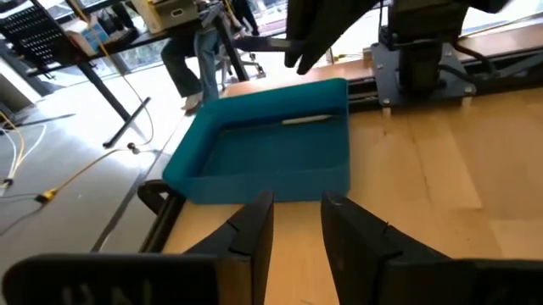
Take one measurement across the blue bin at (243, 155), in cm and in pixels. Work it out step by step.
Physical size ≈ 25.9 cm
Edge pixels: (179, 145), (348, 138)
Size in pixels = √((348 - 179)² + (145 - 138)²) = 169 px
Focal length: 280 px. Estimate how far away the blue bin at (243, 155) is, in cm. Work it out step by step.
Depth = focal length × physical size / size in pixels = 280 × 25.9 / 169 = 42.9 cm
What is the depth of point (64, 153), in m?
2.636
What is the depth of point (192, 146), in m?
0.444
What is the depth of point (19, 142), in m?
3.188
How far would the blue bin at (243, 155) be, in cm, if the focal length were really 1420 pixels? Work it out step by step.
Depth = focal length × physical size / size in pixels = 1420 × 25.9 / 169 = 217.6 cm
